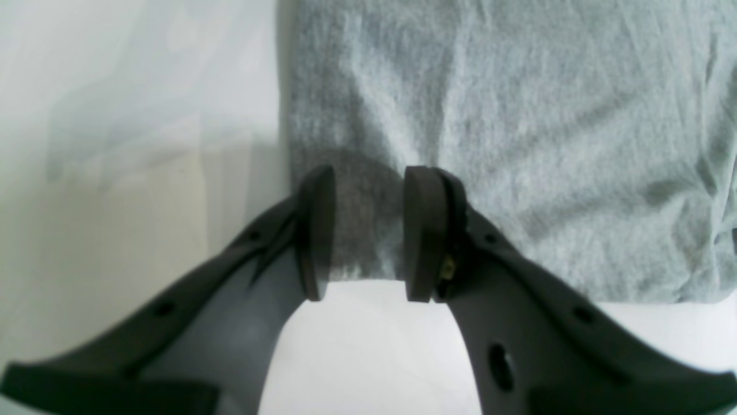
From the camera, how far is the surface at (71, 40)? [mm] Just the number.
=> 108
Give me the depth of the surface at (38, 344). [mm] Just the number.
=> 97
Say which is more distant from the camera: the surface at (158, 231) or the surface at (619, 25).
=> surface at (619, 25)
